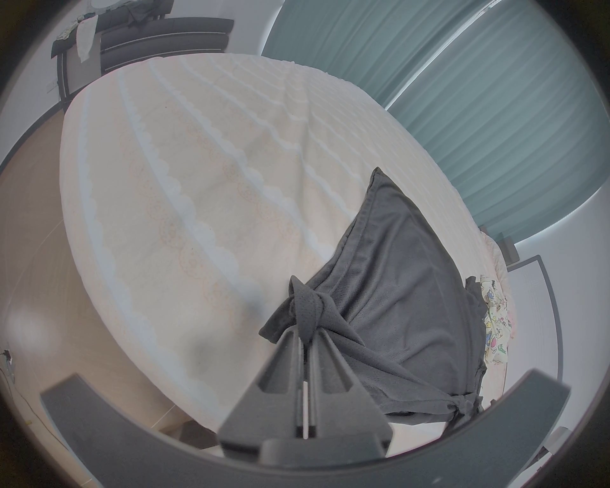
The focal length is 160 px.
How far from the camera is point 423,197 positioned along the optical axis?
381 millimetres

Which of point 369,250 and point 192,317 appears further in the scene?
point 369,250

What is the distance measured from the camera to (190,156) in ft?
0.440

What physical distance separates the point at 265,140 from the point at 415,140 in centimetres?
109.6

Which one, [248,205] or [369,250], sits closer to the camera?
[248,205]

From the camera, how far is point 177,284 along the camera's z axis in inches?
3.76

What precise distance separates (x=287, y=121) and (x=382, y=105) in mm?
1456

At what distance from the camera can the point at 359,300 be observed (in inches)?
5.78

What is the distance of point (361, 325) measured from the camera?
5.42 inches

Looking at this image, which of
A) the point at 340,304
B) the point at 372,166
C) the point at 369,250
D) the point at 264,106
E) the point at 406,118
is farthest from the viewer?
the point at 406,118

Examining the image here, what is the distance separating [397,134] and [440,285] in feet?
2.261

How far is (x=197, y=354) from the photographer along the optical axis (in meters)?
0.085

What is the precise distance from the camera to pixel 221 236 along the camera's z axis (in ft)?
0.402

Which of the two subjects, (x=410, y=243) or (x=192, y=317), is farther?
(x=410, y=243)

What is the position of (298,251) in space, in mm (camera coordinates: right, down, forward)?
(-5, 7, 146)

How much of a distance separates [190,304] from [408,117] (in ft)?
5.649

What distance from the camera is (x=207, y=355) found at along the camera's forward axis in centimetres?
8.7

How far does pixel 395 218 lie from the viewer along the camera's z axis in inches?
9.17

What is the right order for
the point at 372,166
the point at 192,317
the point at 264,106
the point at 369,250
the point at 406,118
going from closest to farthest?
1. the point at 192,317
2. the point at 369,250
3. the point at 264,106
4. the point at 372,166
5. the point at 406,118

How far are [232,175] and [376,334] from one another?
0.210 meters

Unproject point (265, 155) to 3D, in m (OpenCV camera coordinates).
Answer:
(-0.045, -0.104, 0.177)

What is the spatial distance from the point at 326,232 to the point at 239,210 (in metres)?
0.088

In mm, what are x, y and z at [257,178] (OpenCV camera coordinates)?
(-48, -67, 159)
